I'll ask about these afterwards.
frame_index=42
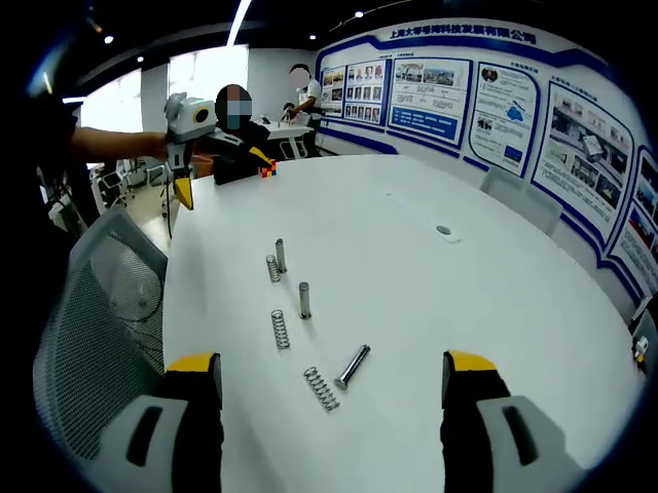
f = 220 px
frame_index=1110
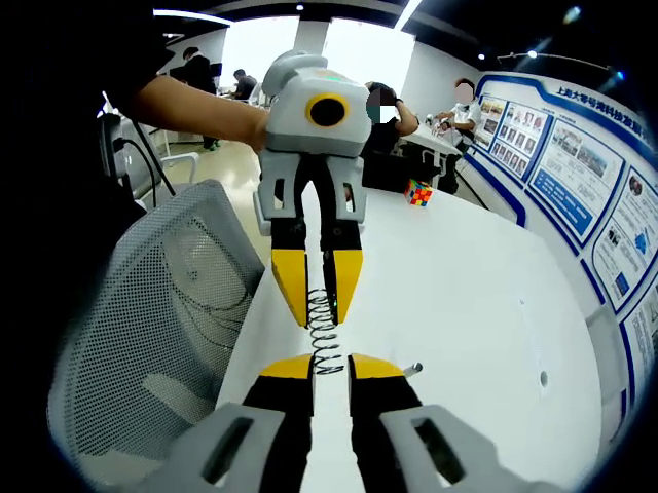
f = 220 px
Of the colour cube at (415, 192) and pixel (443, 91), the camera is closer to the colour cube at (415, 192).
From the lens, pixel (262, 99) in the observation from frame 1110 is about 3.4 m away.
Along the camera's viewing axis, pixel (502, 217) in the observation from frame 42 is 0.6 m out.
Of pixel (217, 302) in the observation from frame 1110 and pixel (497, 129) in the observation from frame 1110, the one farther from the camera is pixel (497, 129) in the observation from frame 1110.
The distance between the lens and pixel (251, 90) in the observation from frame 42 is 3.3 m.
